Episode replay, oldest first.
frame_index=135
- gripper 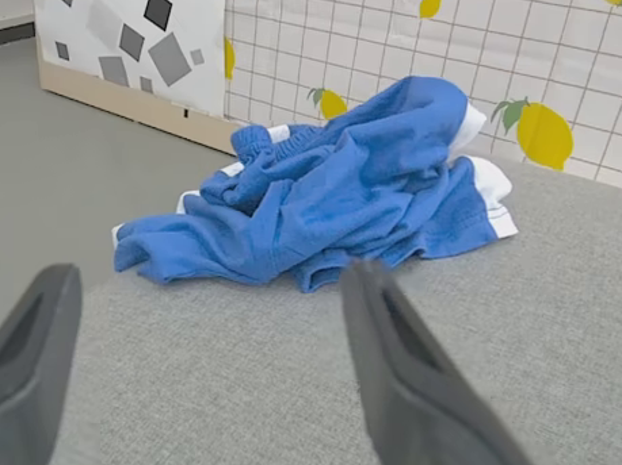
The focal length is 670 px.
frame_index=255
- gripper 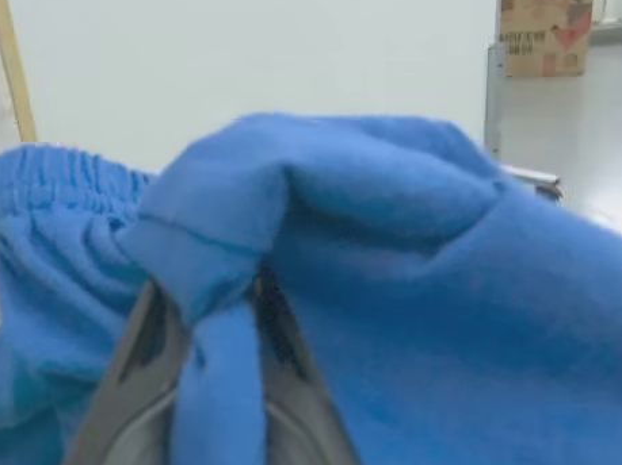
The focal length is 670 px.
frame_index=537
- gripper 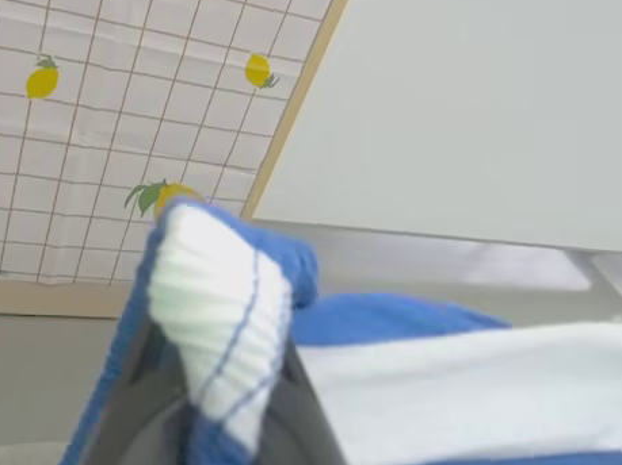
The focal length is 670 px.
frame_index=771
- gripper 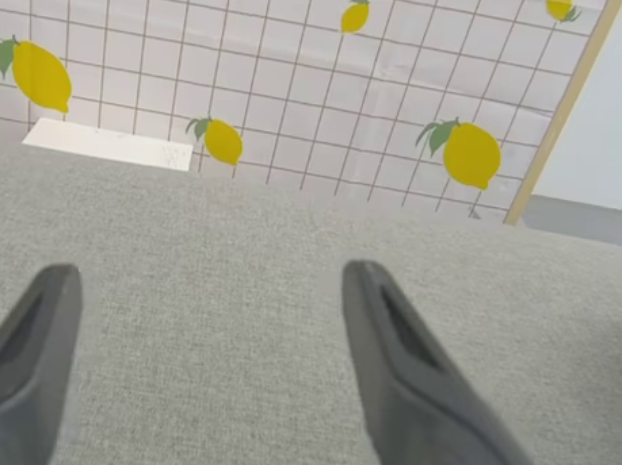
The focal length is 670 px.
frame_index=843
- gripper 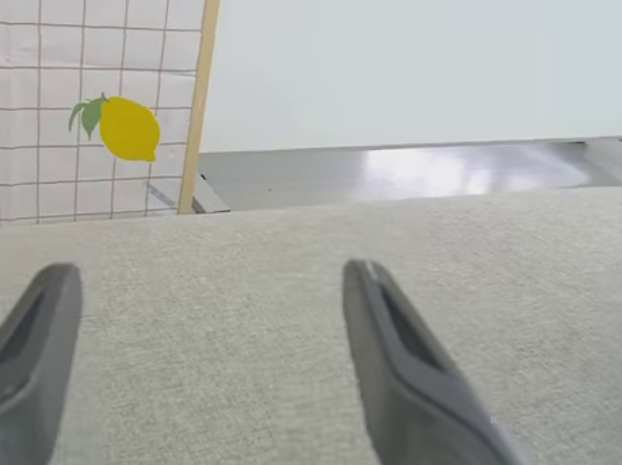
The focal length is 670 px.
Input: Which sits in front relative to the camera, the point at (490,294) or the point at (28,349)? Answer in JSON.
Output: {"result": "point at (28,349)"}
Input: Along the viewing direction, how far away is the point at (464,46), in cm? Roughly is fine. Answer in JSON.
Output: {"result_cm": 127}
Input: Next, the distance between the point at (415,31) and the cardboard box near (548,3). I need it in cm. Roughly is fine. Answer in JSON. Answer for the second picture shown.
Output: {"result_cm": 162}
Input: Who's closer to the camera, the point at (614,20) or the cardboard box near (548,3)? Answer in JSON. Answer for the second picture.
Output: {"result": "cardboard box near (548,3)"}
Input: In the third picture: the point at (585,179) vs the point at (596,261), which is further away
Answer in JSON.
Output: {"result": "point at (596,261)"}
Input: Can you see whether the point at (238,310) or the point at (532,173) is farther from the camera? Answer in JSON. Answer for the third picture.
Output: {"result": "point at (532,173)"}
